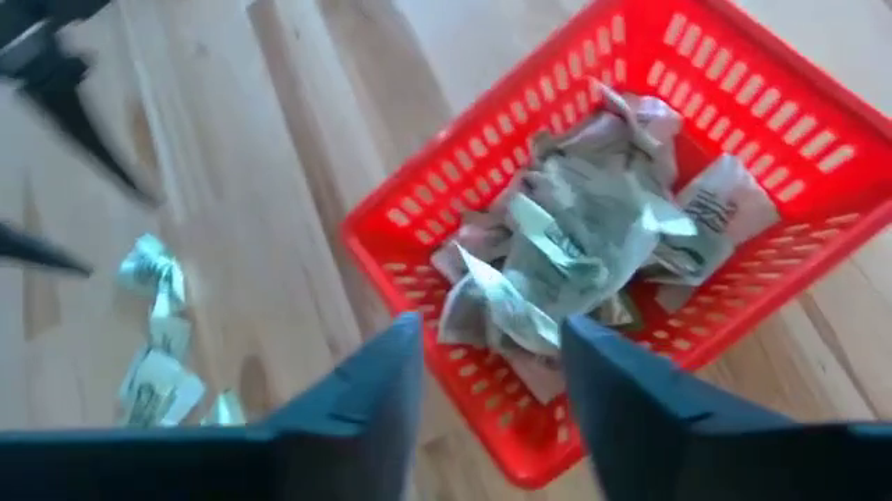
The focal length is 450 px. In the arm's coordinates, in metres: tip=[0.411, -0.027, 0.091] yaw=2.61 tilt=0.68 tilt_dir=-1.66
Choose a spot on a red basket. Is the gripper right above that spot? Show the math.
Red basket: at (481, 188)
Going straight down, the gripper lands at: (527, 339)
Gap right in the picture: about -0.022 m
Gap up in the picture: about 0.066 m
Picture right, in the arm's axes = (cos(yaw), sin(yaw)) = (cos(2.61), sin(2.61)) = (-0.862, 0.507)
Picture up, in the arm's axes = (-sin(yaw), cos(yaw)) = (-0.507, -0.862)
Move = gap right * picture right + gap up * picture up = -0.022 * (-0.862, 0.507) + 0.066 * (-0.507, -0.862) = (-0.014, -0.068) m
Goal = tip + move = (0.411, -0.027) + (-0.014, -0.068) = (0.397, -0.095) m
Distance to move = sqrt((-0.014)^2 + (-0.068)^2) = 0.069 m
Lined up (within 0.02 m)? 0.069 >= 0.02, so no
